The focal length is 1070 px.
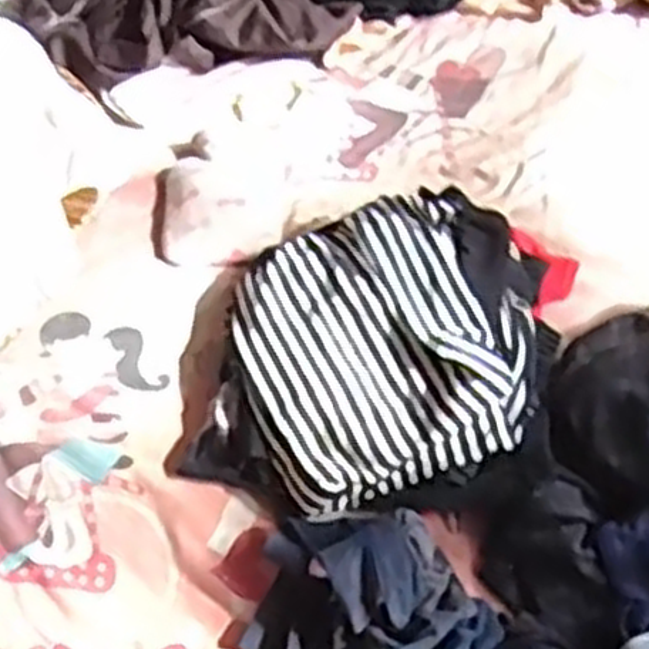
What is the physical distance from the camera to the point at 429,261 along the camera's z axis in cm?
102.2

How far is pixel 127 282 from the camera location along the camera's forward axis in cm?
119.0

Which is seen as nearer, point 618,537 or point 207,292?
point 618,537

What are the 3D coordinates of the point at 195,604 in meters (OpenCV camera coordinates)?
(-0.112, 0.244, 0.930)

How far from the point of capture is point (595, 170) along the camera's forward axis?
1.231 metres

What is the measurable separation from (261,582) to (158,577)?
9.6 centimetres

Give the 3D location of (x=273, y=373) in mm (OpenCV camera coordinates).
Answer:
(-48, 47, 1015)

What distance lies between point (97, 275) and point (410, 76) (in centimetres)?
48.0

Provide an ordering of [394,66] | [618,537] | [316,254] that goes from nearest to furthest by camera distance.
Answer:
[618,537], [316,254], [394,66]

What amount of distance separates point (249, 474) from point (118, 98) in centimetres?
61.1

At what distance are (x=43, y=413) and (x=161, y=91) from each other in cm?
49.6

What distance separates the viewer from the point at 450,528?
957 mm

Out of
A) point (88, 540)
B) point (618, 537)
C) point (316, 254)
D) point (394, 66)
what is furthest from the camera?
point (394, 66)

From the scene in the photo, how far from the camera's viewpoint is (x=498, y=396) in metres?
0.935

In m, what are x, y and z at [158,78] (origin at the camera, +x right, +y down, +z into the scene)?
(-0.212, -0.313, 1.382)

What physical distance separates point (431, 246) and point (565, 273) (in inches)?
6.30

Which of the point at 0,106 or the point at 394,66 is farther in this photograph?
the point at 394,66

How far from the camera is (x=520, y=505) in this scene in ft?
3.016

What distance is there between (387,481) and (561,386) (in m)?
0.183

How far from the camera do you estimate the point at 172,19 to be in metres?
1.400

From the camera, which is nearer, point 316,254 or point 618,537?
point 618,537

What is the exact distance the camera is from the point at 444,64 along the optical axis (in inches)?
54.64

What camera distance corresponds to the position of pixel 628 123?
1275 mm
